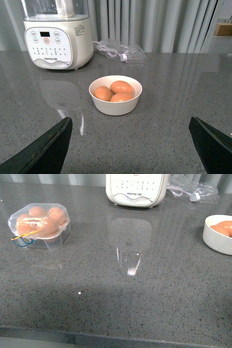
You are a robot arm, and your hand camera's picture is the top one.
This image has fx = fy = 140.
Teleop check — nudging the hand 0.06 m forward, would it still be short of the round white bowl at x=115, y=108?
Yep
Tell me whether the round white bowl at x=115, y=108 sits left of the fingers.
Yep
